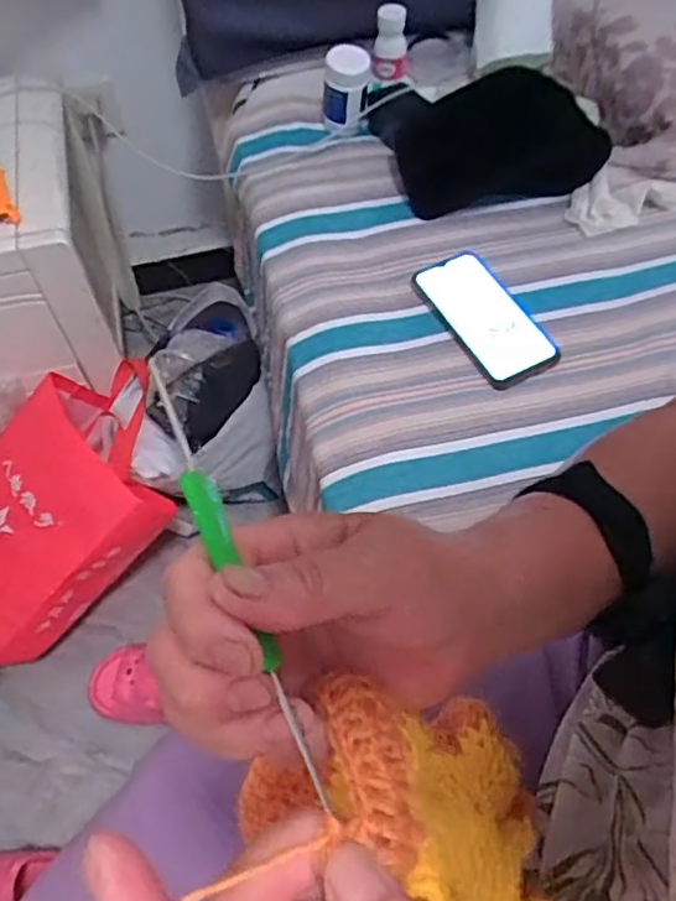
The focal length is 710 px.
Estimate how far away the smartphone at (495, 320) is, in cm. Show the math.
Edge pixels: (441, 262), (532, 374)
Physical size parallel to the image plane ≈ 14.1 cm
Apparent size = √((532 − 441)² + (374 − 262)²) = 144 px
Distance = focal length × physical size / apparent size = 710 × 14.1 / 144 = 69.5 cm
